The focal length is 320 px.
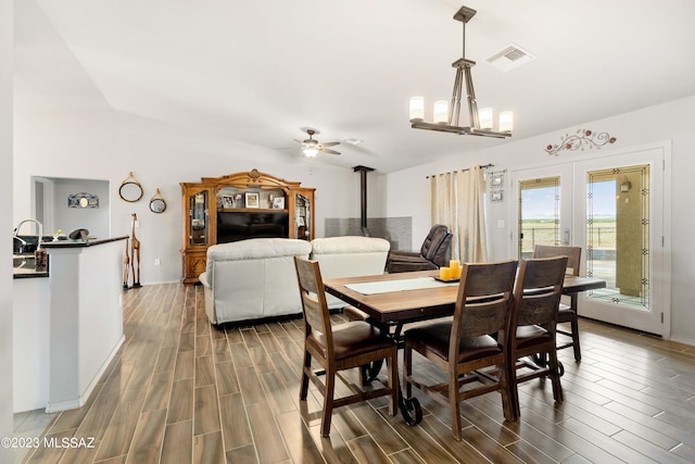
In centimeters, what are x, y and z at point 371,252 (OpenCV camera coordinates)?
(30, 26, 399)

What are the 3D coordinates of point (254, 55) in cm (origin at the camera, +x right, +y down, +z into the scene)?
(-92, -175, 321)

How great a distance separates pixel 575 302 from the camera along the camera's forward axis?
2727mm

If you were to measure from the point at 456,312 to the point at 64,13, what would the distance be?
13.7ft

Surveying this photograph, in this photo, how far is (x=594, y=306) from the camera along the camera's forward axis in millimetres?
3717

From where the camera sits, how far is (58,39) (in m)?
3.45

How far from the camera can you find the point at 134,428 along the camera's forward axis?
5.89 feet

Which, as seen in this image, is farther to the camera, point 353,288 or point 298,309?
point 298,309

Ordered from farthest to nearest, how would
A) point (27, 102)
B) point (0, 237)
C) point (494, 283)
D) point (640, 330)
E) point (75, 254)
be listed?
point (27, 102)
point (640, 330)
point (75, 254)
point (494, 283)
point (0, 237)

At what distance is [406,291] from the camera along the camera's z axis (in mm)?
2002

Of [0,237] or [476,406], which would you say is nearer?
[0,237]

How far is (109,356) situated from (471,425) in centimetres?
277

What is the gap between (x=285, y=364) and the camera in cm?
262

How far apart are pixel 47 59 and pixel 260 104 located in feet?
7.97

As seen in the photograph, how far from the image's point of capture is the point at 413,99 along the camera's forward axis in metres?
2.13

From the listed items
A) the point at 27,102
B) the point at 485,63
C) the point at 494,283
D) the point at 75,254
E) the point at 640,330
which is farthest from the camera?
the point at 27,102

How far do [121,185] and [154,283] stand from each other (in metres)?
1.86

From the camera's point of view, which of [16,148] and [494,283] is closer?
[494,283]

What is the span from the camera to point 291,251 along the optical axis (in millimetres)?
3602

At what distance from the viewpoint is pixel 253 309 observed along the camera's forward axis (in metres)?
3.54

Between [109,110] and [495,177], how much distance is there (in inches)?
259

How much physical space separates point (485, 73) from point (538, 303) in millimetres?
2112

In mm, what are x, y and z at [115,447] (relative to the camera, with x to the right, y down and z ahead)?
(-1180, 1094, 1644)
